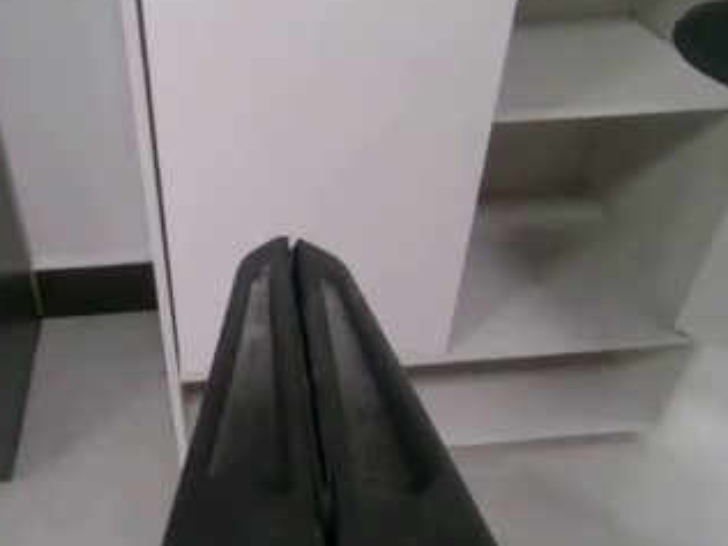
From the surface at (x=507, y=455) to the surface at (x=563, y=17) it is 45.2 cm.
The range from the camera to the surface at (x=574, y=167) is 92.1 cm.
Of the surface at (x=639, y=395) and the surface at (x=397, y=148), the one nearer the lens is the surface at (x=397, y=148).
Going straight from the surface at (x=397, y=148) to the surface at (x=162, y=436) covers 41.8 cm.
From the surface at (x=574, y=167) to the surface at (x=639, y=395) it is 26.5 cm.
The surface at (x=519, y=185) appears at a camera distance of 90.9 cm.
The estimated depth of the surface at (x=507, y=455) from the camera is 82.1 cm.
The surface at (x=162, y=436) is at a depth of 78.8 cm.
